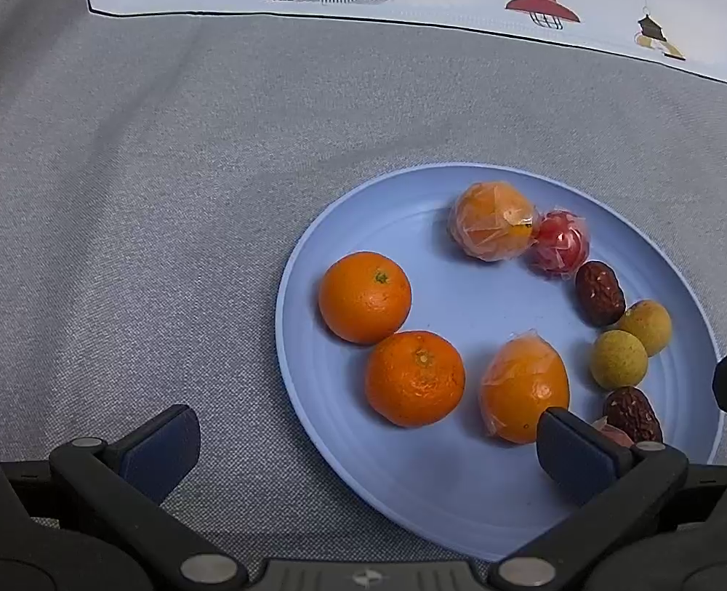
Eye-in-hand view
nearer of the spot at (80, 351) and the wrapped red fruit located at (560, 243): spot at (80, 351)
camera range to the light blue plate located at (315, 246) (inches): 9.3
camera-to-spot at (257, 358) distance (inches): 8.9
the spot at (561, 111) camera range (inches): 14.6
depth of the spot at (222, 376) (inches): 8.6
